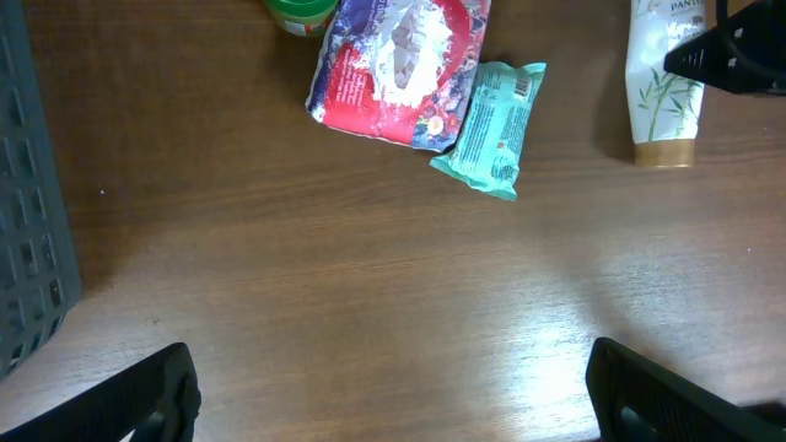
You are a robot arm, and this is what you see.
the tube at (667, 20) side relative to gripper (left/right) = right
the tube at (667, 20) above/below tool axis (wrist cam) = up by 7.9 centimeters
the tube at (667, 20) distance along gripper axis = 32.9 centimeters
